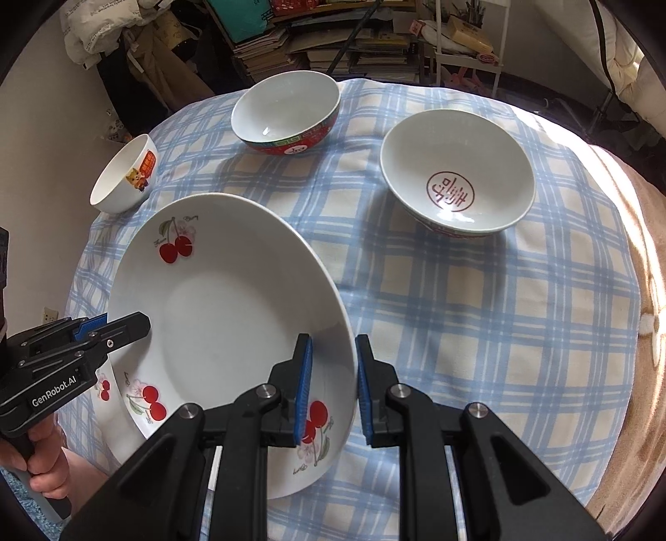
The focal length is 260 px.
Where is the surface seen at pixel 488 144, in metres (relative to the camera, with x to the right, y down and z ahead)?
(0.125, -0.105, 0.157)

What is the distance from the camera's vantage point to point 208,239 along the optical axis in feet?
0.473

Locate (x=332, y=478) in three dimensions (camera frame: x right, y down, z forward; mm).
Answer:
(0, 149, 147)

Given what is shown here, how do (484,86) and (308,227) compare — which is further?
(484,86)

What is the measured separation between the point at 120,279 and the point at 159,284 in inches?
1.30

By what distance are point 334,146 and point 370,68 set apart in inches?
31.34

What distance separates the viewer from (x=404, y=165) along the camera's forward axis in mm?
181

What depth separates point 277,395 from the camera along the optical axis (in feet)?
0.248

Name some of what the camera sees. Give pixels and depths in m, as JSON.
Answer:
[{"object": "red emblem", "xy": [456, 178], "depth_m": 0.187}]

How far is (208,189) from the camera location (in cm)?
25.0

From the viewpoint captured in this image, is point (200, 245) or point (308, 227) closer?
point (200, 245)

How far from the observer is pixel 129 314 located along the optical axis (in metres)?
0.147

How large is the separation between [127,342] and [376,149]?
254 millimetres

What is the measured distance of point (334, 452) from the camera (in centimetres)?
9.9

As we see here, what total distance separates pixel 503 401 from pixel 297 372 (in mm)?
151

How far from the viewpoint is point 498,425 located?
55 mm

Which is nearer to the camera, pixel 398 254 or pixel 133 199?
pixel 398 254

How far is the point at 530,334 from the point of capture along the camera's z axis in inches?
5.62
